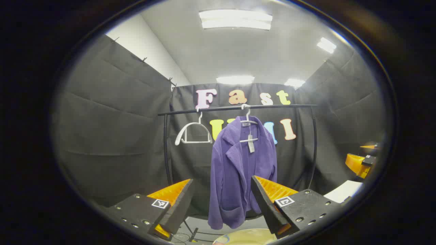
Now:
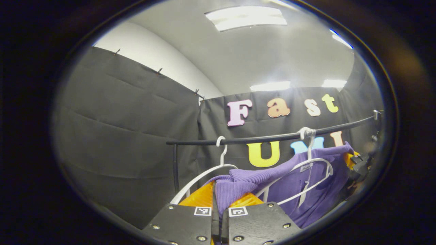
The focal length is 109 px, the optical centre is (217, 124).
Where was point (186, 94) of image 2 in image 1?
[162, 81]
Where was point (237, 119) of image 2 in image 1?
[203, 103]
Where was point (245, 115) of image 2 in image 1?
[210, 101]
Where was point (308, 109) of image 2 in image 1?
[262, 100]
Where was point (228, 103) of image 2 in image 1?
[197, 91]
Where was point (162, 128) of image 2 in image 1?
[143, 109]
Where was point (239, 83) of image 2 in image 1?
[207, 74]
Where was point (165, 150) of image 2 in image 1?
[144, 128]
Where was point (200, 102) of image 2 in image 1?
[173, 89]
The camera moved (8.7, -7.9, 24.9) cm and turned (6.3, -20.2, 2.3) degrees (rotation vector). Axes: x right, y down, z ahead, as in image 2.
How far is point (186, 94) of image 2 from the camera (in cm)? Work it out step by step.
Match in image 1: (162, 81)
Lens distortion: too large to triangulate
Depth ≈ 124.8 cm
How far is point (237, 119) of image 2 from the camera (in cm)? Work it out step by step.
Match in image 1: (203, 103)
Lens distortion: small
With the camera's turn undone = (203, 103) rotated by (-6.3, 20.2, -2.3) degrees = (241, 115)
Disparity in x = 241 − 237 = 4 px, too small to triangulate
Depth ≈ 110.1 cm
